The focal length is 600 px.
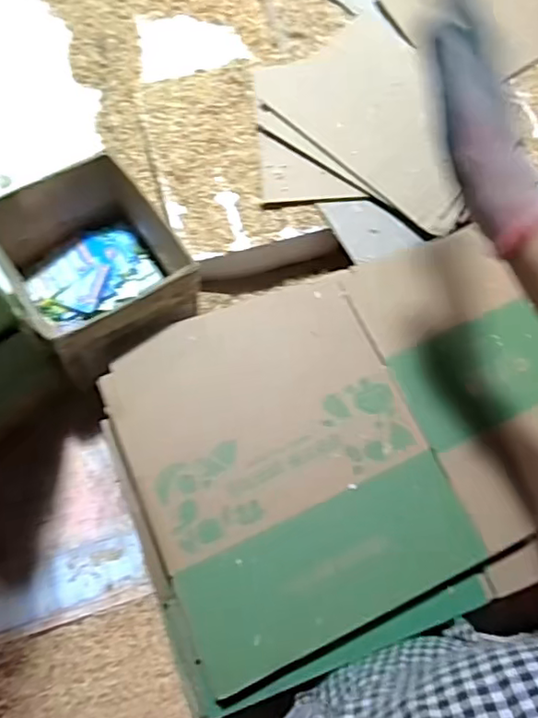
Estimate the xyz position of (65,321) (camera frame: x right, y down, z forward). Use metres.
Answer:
(-0.214, -0.041, 0.630)

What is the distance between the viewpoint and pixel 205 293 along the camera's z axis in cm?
65.6

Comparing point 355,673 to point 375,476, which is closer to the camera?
point 355,673

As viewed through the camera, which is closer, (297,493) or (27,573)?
(297,493)

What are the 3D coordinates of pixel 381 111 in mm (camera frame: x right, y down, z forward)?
(125, -275, 650)

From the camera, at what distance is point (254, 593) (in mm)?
493

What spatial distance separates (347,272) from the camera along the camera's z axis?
1.936 ft

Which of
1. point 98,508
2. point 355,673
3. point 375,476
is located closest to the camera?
point 355,673

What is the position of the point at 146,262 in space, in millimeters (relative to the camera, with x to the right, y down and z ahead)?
(-135, -107, 650)

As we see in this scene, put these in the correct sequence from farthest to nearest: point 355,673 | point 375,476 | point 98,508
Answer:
point 98,508 > point 375,476 > point 355,673

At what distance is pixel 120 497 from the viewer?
605 millimetres

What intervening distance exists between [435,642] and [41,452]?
15.64 inches

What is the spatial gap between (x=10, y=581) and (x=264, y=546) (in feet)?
0.829

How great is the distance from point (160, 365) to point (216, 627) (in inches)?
8.84

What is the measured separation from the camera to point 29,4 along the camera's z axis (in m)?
0.795

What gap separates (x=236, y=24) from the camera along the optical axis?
797 mm

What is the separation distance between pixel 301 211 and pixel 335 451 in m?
0.256

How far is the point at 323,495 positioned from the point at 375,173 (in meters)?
0.337

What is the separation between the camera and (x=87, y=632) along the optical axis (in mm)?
569

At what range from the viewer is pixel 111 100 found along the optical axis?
28.75 inches

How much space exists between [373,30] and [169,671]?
0.718 metres

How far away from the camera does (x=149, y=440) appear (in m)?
0.552
